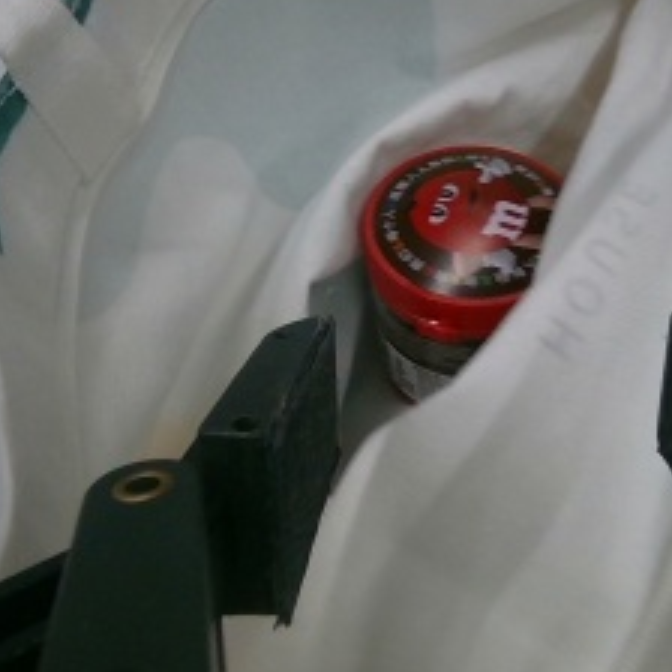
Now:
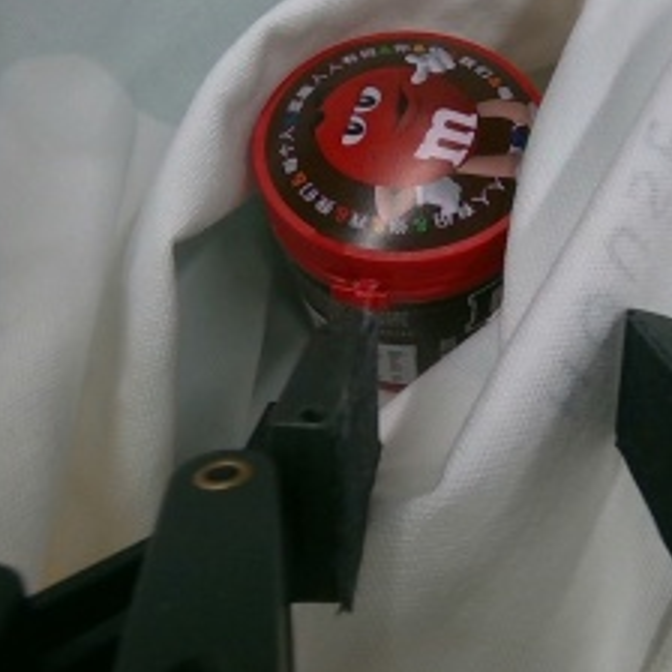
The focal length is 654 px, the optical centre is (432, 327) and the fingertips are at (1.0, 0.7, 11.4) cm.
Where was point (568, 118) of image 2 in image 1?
[575, 187]
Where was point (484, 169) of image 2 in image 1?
[532, 243]
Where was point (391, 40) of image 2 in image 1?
[464, 151]
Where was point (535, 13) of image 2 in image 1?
[564, 132]
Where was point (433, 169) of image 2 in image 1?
[495, 242]
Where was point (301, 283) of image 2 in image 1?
[386, 326]
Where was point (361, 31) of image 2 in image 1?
[441, 144]
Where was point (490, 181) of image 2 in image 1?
[536, 252]
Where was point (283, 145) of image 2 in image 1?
[386, 221]
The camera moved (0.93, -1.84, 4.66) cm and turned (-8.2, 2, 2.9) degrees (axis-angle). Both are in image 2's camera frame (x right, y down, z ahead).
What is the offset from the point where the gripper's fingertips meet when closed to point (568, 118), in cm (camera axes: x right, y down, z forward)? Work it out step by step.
In image 1: (575, 187)
Lens distortion: too large to triangulate
Depth by eye ≈ 12.6 cm
Right of the camera = (x − centre x) × depth ÷ focal length = (568 − 432) × 12.6 ÷ 654 = 2.6 cm
Down from the camera = (y − centre y) × depth ÷ focal length = (118 − 327) × 12.6 ÷ 654 = -4.0 cm
From the fingertips = (right, down, depth) − fingertips = (2.6, -4.0, 12.6) − (1.0, 0.7, 11.4) = (1.6, -4.7, 1.2) cm
Between the fingers? no
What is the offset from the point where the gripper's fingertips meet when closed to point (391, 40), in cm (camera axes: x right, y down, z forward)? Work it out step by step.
In image 1: (464, 151)
Lens distortion: small
Corrected for the turn = (464, 151) rotated by (8.2, -2, -2.9) degrees = (430, 45)
Disparity in x = 430 − 391 = 39 px
Pixels from centre = 430 − 432 = -2 px
Depth = (focal length × move right − pixels from centre × move ahead) ÷ disparity = (654 × 0.93 − (-2) × 4.66) ÷ 39 = (608.22 − (-9.32)) ÷ 39 = 617.54 ÷ 39 = 15.8 cm
Right of the camera = (x − centre x) × depth ÷ focal length = (391 − 432) × 15.8 ÷ 654 = -1.0 cm
Down from the camera = (y − centre y) × depth ÷ focal length = (40 − 327) × 15.8 ÷ 654 = -6.9 cm
From the fingertips = (right, down, depth) − fingertips = (-1.0, -6.9, 15.8) − (1.0, 0.7, 11.4) = (-2.0, -7.6, 4.4) cm
Between the fingers? no
